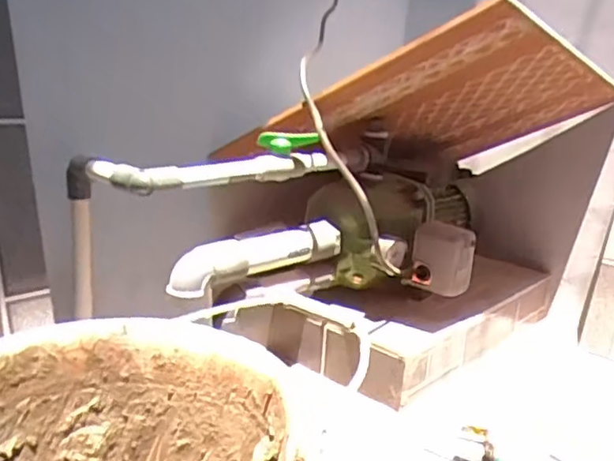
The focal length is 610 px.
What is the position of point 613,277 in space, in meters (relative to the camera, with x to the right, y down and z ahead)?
(0.523, 0.080, 1.034)

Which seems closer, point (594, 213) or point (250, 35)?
point (250, 35)

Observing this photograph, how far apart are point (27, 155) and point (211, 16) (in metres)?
0.39

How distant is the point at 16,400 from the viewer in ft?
1.52

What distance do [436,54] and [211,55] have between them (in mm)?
444

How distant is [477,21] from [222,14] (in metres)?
0.41

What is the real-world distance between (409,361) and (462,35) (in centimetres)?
41.6

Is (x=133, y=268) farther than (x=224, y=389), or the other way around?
(x=133, y=268)

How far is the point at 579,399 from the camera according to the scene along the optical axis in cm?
100.9

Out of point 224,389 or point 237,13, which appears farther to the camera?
point 237,13

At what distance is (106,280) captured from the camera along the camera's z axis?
92.0cm

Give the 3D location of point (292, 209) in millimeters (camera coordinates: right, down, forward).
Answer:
(-23, -33, 957)

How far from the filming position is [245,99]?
3.637 feet

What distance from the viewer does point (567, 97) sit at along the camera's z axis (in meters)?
1.01

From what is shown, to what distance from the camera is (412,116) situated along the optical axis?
3.111ft

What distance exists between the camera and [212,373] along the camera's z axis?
494 millimetres

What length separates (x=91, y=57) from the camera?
3.860 feet

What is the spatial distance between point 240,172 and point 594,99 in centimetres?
68.1

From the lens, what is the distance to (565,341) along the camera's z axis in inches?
41.48

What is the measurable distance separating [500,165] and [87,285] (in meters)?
0.85

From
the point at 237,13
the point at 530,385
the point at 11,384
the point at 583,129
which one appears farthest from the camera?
the point at 583,129

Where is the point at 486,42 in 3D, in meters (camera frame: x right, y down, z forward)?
(0.228, -0.239, 0.768)

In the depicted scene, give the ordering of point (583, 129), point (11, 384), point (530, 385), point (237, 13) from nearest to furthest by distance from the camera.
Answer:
point (11, 384) < point (237, 13) < point (530, 385) < point (583, 129)
